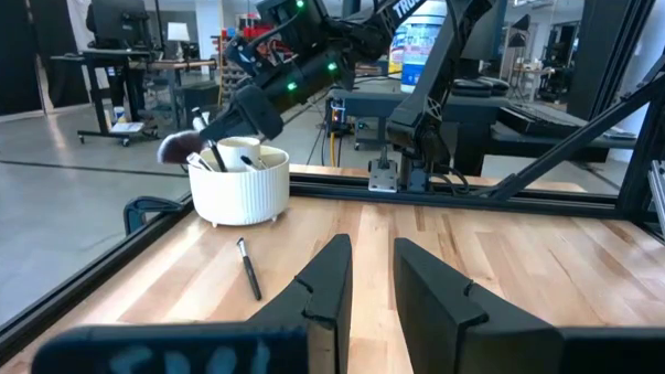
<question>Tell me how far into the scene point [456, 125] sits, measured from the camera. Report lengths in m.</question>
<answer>Roughly 0.917 meters from the viewpoint.</answer>
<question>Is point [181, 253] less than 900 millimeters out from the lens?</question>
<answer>yes</answer>
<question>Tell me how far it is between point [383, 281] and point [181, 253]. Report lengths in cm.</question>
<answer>About 26.0 centimeters, straight-line.</answer>
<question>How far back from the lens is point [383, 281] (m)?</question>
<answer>Estimated at 0.416 meters.</answer>
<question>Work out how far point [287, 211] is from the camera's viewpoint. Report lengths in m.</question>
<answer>Its depth is about 0.587 meters.</answer>
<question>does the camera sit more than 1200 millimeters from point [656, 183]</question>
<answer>no</answer>
